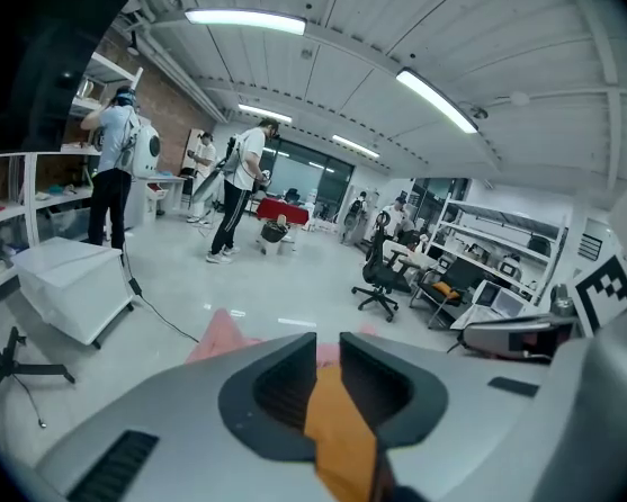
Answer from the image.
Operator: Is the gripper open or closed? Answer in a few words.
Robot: It looks closed or nearly closed
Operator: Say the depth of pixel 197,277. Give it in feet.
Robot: 4.9
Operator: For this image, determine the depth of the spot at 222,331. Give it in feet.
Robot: 1.3
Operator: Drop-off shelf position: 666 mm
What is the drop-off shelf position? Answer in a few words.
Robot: 666 mm
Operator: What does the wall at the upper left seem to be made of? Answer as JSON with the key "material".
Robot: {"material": "brick"}
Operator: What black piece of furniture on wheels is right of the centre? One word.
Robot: Chair
